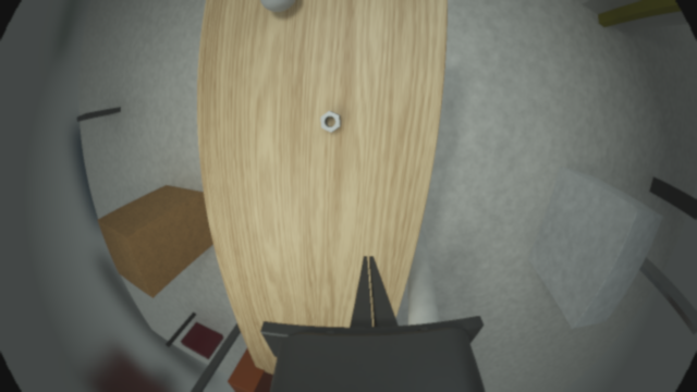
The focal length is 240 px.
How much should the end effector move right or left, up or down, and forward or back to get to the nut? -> 5.5 cm to the left, 3.0 cm up and 31.0 cm forward, relative to the hand.
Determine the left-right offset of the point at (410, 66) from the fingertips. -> 8.9 cm to the right.
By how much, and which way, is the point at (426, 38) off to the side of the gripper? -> About 11.7 cm to the right.
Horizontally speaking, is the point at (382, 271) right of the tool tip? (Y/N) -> Y
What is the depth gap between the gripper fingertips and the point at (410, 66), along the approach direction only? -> Close to 31.0 cm.
